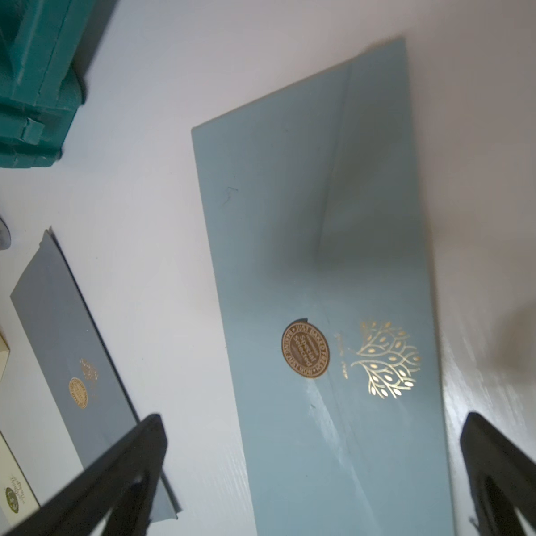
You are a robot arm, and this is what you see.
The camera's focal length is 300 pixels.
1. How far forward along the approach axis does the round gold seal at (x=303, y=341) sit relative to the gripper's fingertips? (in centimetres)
The round gold seal at (x=303, y=341): 5.3 cm.
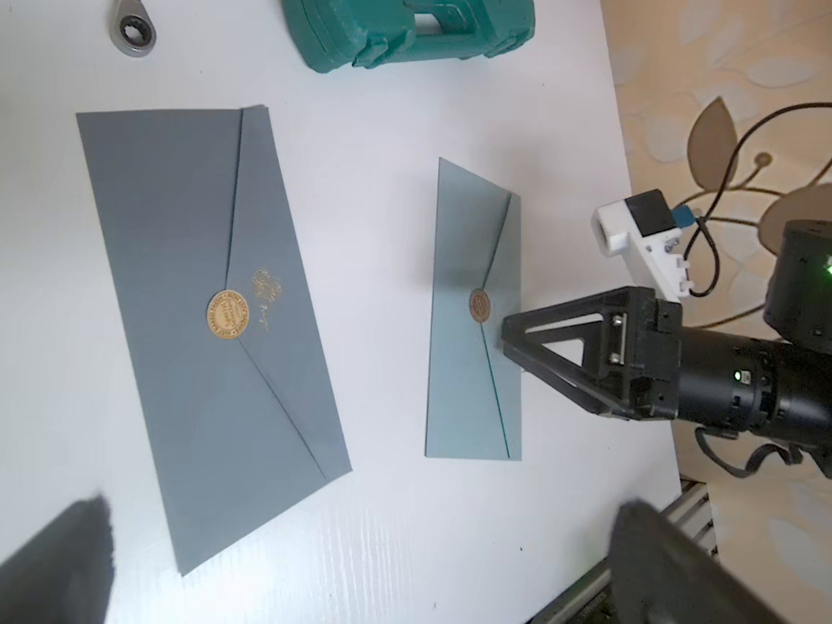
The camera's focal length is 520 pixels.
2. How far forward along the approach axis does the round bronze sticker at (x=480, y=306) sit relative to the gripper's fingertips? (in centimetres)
The round bronze sticker at (x=480, y=306): 29.7 cm.
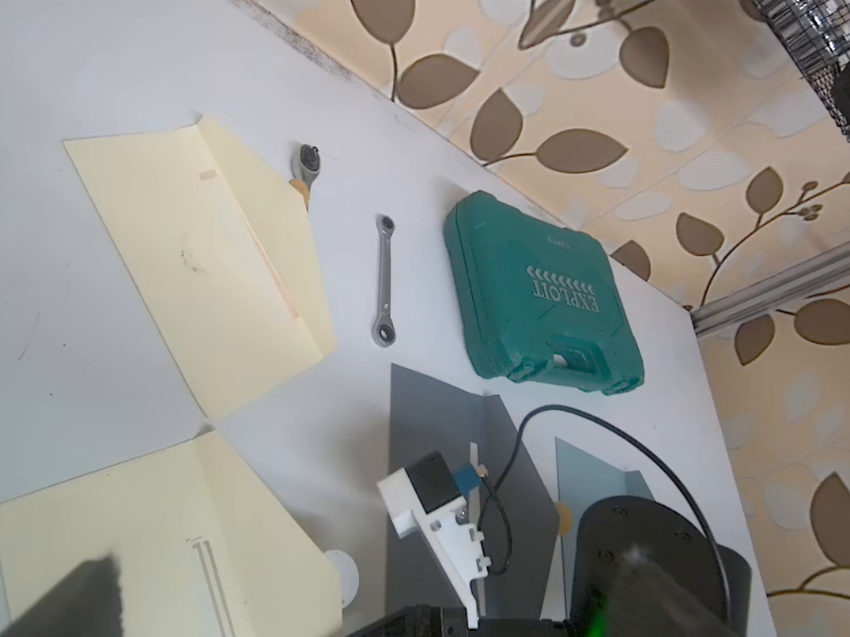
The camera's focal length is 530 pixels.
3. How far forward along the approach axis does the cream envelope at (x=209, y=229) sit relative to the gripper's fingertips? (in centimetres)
The cream envelope at (x=209, y=229): 33.8 cm.
